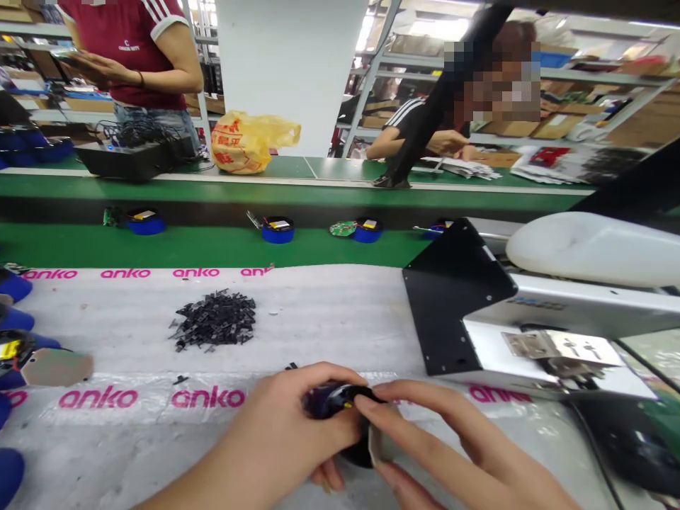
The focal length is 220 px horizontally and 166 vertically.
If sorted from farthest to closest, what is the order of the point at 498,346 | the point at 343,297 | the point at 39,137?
the point at 39,137
the point at 343,297
the point at 498,346

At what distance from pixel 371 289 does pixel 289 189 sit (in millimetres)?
471

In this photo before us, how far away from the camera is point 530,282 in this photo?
21.1 centimetres

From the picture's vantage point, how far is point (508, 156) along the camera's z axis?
219.5 cm

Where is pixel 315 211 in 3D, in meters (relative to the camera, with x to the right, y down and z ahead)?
(-0.085, -0.192, 0.736)

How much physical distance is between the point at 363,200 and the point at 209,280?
58.8 centimetres

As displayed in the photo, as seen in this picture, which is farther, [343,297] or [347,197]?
[347,197]

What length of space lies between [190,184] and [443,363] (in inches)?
27.36

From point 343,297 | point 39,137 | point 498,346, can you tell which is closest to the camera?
point 498,346

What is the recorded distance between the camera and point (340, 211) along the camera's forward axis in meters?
0.753

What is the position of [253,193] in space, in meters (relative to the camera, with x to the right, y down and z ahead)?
(-0.248, -0.235, 0.597)

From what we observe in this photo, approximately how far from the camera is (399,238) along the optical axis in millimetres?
499

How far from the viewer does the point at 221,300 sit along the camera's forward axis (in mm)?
249

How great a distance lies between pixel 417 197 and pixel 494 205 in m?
0.331

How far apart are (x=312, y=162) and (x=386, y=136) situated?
2.995 feet

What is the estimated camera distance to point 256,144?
0.557 metres

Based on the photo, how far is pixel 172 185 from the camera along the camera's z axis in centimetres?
50.5

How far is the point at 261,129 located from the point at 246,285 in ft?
1.838

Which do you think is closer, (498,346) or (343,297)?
(498,346)

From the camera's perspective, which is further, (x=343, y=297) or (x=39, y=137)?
(x=39, y=137)

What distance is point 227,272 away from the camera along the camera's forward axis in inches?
11.50

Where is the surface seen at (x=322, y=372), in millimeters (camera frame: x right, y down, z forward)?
(-15, 125, 181)

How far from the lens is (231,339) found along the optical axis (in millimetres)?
222
